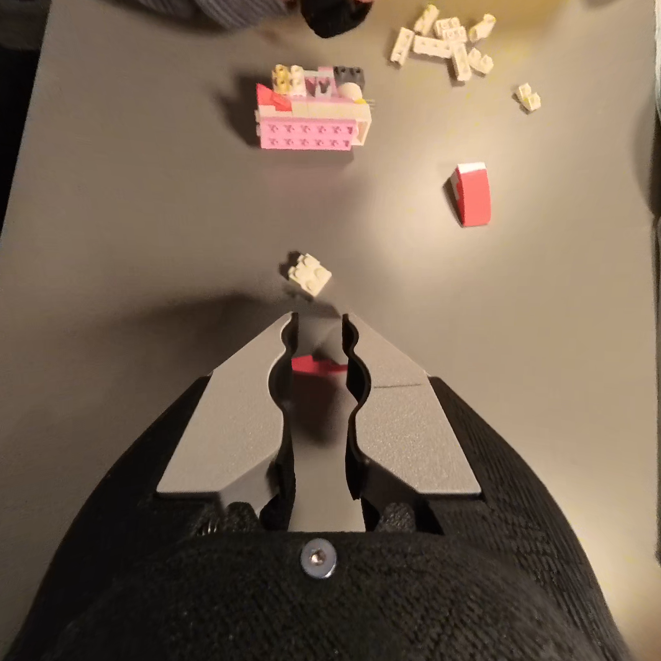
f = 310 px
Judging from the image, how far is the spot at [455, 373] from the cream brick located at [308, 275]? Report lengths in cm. 9.1 centimeters
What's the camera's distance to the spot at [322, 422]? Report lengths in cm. 14.6 centimeters
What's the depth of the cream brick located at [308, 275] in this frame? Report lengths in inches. 6.3 inches
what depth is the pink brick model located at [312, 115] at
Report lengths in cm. 15.8 centimeters
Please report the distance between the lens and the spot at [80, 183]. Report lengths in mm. 157 millimeters
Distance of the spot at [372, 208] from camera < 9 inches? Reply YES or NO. YES
